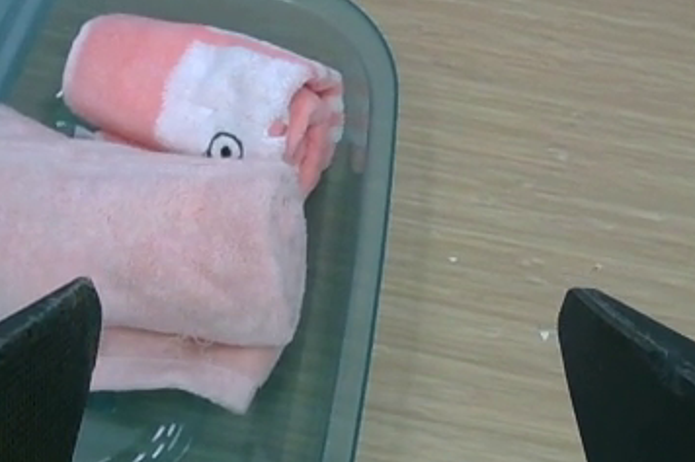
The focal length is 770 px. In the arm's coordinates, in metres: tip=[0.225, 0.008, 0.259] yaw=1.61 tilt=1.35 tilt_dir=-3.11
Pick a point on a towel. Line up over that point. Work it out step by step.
Towel: at (172, 86)
Where the gripper would land: (332, 452)
Gap right in the picture: about -0.083 m
Gap up in the picture: about 0.185 m
Picture right, in the arm's axes = (cos(yaw), sin(yaw)) = (cos(1.61), sin(1.61)) = (-0.039, 0.999)
Picture up, in the arm's axes = (-sin(yaw), cos(yaw)) = (-0.999, -0.039)
Move = gap right * picture right + gap up * picture up = -0.083 * (-0.039, 0.999) + 0.185 * (-0.999, -0.039) = (-0.182, -0.090) m
Goal = tip + move = (0.225, 0.008) + (-0.182, -0.090) = (0.043, -0.082) m
Distance to move = sqrt((-0.182)^2 + (-0.090)^2) = 0.203 m
Lined up to begin with (within 0.02 m)? 0.203 >= 0.02, so no
